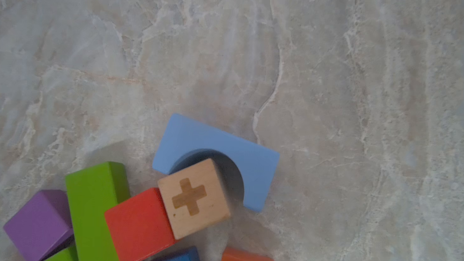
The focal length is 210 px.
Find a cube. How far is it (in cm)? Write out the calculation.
Pixel: (38, 228)
Endpoints: (26, 203), (59, 244)
Size in pixels = sqrt((59 - 26)**2 + (244 - 203)**2) = 53 px
Actual size ~ 3.2 cm
Distance = focal length * actual size / size in pixels = 210 * 3.2 / 53 = 12.7 cm
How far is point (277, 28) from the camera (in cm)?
15.1
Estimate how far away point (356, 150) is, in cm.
13.7
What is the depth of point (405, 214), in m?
0.130
